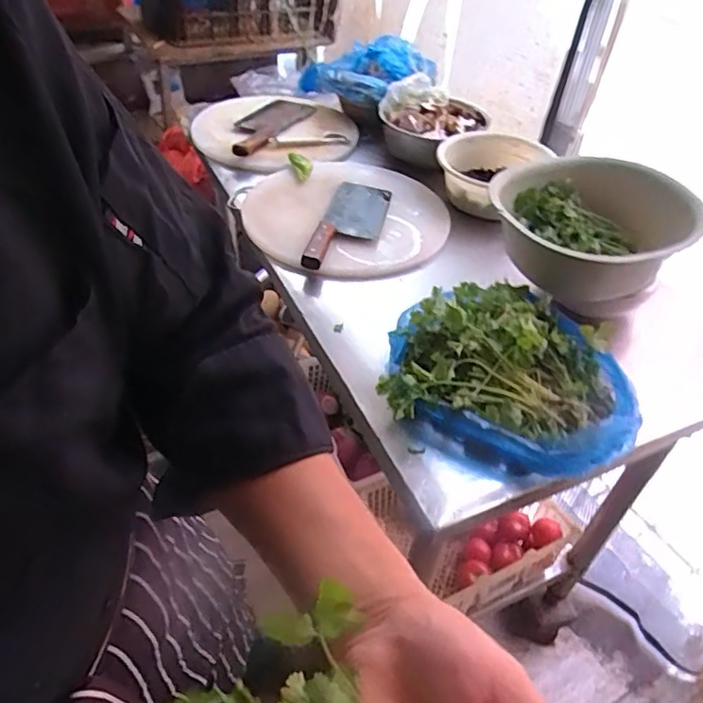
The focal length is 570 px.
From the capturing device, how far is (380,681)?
294 millimetres

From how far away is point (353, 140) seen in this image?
1237mm

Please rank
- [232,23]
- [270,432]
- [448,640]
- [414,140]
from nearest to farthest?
[448,640], [270,432], [414,140], [232,23]

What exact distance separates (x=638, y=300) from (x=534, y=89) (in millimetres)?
731

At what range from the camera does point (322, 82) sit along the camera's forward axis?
162.4cm

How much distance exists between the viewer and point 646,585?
4.847ft

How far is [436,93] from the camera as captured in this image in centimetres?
120.6

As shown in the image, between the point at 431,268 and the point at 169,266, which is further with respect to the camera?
the point at 431,268

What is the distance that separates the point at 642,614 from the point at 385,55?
1482 millimetres

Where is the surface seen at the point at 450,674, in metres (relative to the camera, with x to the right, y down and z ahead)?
(0.047, 0.153, 0.272)

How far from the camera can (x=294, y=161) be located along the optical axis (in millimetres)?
1130

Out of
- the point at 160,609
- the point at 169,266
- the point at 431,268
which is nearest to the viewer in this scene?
the point at 169,266

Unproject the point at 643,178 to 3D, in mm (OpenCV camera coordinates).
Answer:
(407, -241, 799)

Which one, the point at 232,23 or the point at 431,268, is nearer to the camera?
the point at 431,268

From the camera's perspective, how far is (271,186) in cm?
110.3

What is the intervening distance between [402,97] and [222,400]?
3.468 feet

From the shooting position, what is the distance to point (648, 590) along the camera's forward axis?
147.2cm

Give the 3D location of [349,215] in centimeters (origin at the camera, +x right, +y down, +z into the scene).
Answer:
(-0.4, -23.8, 100.6)

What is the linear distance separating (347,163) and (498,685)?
3.437 feet

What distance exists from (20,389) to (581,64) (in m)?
1.320

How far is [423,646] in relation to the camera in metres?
0.285

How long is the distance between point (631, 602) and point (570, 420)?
41.49 inches

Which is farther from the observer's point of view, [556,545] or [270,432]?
[556,545]
